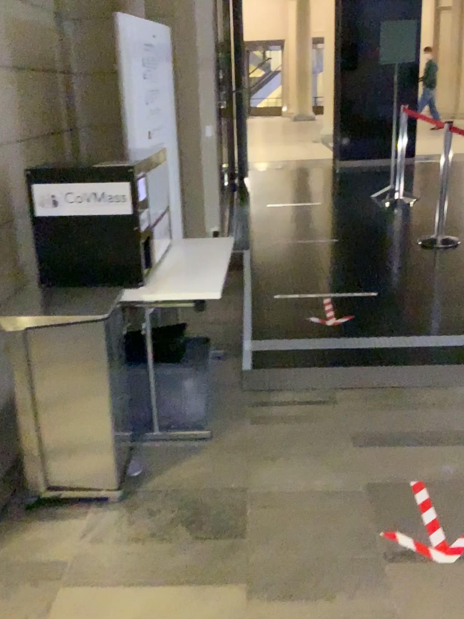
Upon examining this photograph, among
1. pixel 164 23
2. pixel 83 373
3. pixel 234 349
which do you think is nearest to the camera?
pixel 83 373

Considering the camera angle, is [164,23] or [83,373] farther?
[164,23]

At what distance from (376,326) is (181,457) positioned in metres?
1.84

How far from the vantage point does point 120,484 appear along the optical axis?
285 centimetres

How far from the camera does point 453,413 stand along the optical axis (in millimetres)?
3382

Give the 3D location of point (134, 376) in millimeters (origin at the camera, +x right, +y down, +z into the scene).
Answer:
(-454, 313, 3339)

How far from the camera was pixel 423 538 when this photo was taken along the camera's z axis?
246 cm

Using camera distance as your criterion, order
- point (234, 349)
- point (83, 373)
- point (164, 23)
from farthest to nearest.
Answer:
point (164, 23)
point (234, 349)
point (83, 373)

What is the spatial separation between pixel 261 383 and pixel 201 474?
957 millimetres

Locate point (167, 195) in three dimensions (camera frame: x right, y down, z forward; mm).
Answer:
(-425, -758, 4796)

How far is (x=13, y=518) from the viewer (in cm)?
268

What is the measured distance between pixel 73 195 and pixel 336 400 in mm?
1608

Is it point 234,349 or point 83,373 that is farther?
point 234,349

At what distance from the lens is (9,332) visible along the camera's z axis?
261 centimetres

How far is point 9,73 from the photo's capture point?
391 centimetres

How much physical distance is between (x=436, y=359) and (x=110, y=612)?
2.47 m

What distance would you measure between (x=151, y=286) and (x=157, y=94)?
1983 millimetres

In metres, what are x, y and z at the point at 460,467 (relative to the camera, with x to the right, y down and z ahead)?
(0.93, 0.64, 2.91)

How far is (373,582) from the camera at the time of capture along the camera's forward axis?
2248 millimetres

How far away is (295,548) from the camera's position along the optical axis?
243 cm

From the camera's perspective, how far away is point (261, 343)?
425 cm

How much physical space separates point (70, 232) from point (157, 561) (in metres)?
1.42
